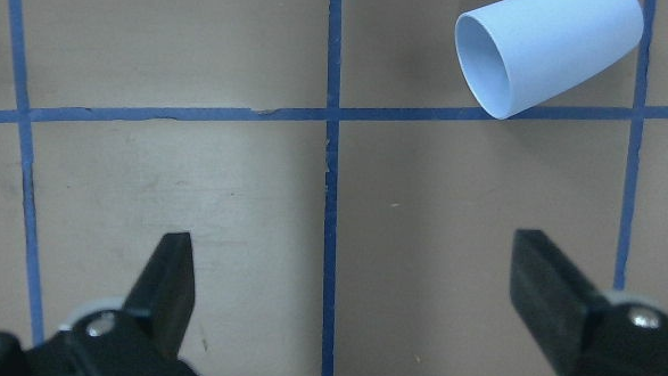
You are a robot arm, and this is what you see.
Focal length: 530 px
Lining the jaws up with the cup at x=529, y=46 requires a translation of 12.0 cm to the right and 4.5 cm up.
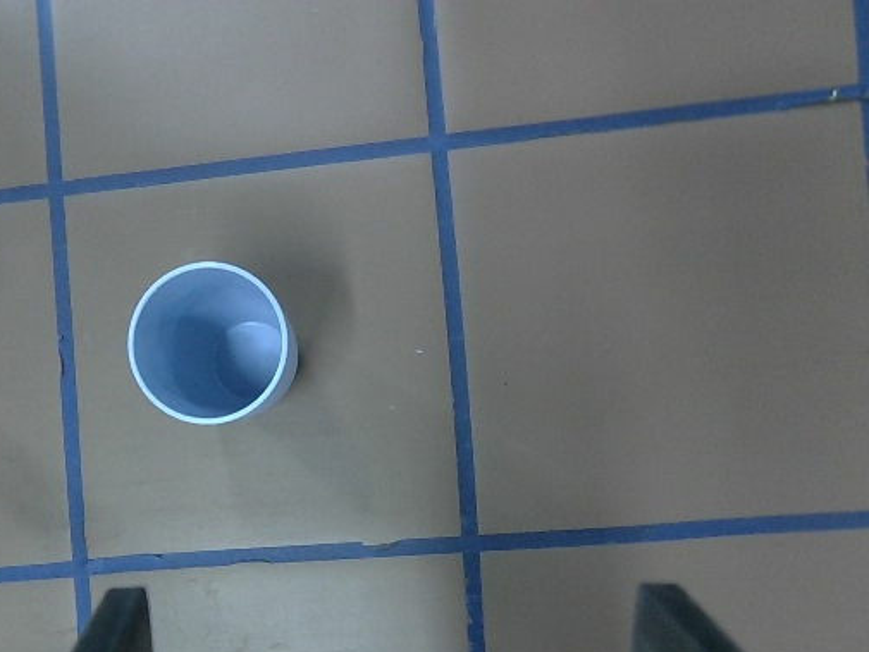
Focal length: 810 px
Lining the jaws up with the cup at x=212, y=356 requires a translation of 9.1 cm to the left and 0.3 cm up.
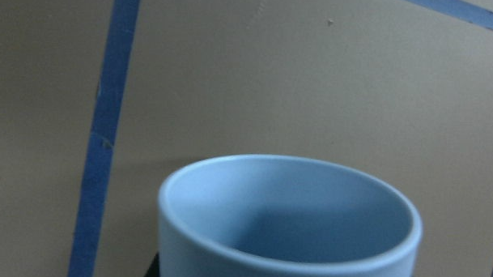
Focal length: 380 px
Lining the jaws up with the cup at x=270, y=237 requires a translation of 0.1 cm to the right and 0.9 cm up.
